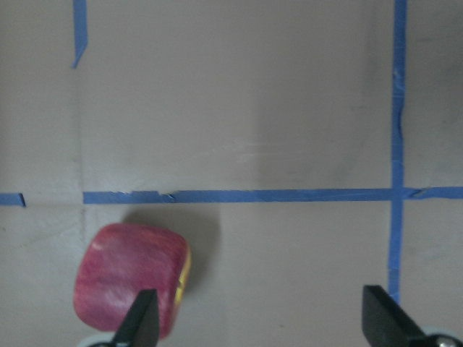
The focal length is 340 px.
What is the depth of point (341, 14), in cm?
25.5
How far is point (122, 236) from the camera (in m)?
0.232
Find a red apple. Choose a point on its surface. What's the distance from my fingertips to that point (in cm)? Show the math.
Where the fingertips would meet: pixel (257, 294), depth ≈ 16.0 cm
Red apple: pixel (129, 258), depth ≈ 22.3 cm
Ahead = object depth - fingertip depth = 22.3 - 16.0 = 6.3 cm
Right of the fingertips ≈ -8.1 cm
Down from the fingertips ≈ -0.1 cm
Total distance = sqrt(ahead^2 + right^2 + down^2) = sqrt(6.3^2 + (-8.1)^2 + (-0.1)^2) = 10.3 cm
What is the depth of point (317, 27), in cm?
25.6
